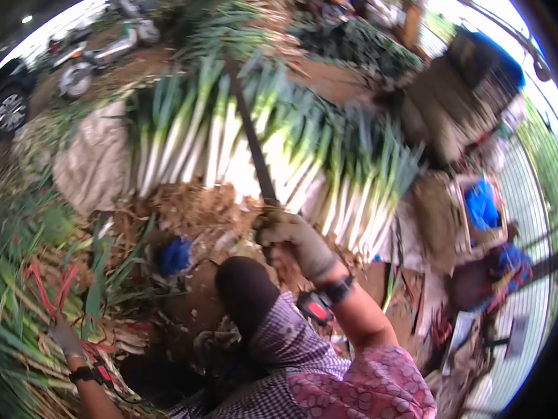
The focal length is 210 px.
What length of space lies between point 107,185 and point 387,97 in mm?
1753

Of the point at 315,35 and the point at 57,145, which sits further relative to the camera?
the point at 315,35

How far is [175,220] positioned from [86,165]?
27.49 inches

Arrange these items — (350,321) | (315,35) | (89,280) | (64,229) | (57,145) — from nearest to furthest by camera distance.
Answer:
(350,321)
(89,280)
(64,229)
(57,145)
(315,35)

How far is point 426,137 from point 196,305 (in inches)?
57.09

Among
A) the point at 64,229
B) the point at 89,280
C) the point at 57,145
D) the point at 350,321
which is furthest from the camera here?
the point at 57,145

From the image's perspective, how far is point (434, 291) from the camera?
31.52 inches

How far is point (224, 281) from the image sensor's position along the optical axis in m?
0.404

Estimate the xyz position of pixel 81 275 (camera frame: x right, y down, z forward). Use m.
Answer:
(-0.674, 0.248, 0.478)

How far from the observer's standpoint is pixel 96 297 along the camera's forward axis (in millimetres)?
501

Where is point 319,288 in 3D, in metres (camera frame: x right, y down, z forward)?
(0.067, 0.125, 0.321)

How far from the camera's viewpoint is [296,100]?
95.6 centimetres

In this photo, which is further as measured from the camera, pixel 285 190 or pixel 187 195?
pixel 285 190

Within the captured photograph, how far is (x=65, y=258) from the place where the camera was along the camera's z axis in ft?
1.503

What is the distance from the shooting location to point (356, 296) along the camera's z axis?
30.9 cm

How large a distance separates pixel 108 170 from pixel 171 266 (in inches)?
26.19

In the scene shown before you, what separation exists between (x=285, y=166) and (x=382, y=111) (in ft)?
2.607

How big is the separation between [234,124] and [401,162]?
2.672 feet

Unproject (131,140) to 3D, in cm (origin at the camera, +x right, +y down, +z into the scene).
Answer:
(-79.4, -37.6, 92.3)

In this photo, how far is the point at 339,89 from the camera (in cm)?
132.5

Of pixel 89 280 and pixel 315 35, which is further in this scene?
pixel 315 35

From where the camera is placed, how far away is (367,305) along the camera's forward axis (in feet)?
1.000

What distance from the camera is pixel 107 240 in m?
0.700
